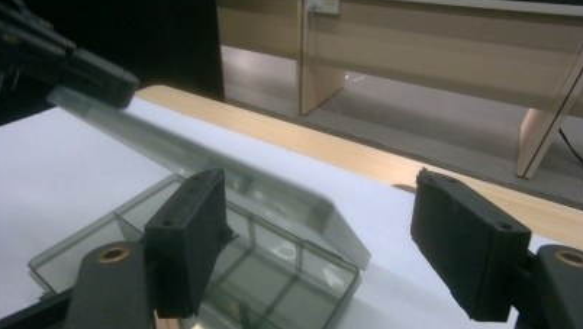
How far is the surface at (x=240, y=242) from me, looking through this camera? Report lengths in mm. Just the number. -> 283
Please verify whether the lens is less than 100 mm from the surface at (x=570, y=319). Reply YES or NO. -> YES
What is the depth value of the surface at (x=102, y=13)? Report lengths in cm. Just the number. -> 92.0
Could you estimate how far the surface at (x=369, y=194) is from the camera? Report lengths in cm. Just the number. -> 33.9
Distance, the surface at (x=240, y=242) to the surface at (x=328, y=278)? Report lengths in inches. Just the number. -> 3.4
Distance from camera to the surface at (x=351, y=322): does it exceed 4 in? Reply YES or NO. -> YES
